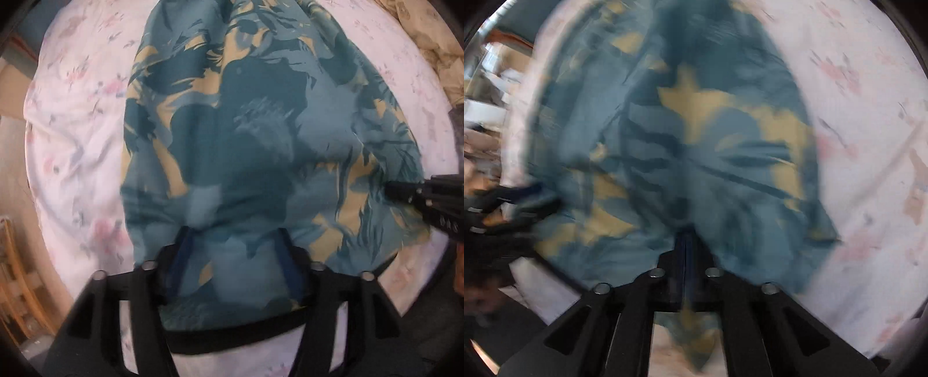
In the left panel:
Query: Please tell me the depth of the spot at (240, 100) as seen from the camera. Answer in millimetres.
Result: 109 millimetres
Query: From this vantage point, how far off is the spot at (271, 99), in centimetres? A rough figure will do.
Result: 11 centimetres
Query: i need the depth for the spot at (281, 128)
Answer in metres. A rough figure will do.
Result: 0.11 metres
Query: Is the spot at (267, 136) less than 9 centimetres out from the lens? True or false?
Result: false
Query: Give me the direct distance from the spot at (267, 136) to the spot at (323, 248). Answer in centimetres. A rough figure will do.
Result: 9 centimetres
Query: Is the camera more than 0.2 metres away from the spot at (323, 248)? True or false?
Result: false
